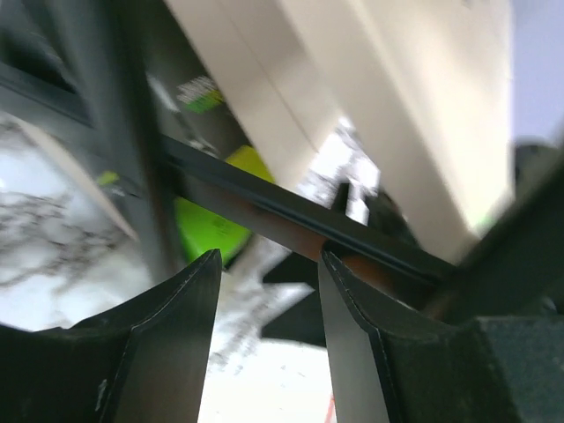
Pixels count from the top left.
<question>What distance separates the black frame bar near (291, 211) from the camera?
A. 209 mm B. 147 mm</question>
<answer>B</answer>
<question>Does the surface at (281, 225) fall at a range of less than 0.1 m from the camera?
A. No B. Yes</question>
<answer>A</answer>
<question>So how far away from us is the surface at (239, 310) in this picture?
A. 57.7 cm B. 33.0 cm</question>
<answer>B</answer>
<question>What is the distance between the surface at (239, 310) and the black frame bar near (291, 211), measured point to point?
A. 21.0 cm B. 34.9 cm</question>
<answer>A</answer>
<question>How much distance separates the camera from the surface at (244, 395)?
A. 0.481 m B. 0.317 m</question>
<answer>B</answer>
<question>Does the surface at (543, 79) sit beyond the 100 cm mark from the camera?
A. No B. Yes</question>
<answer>A</answer>
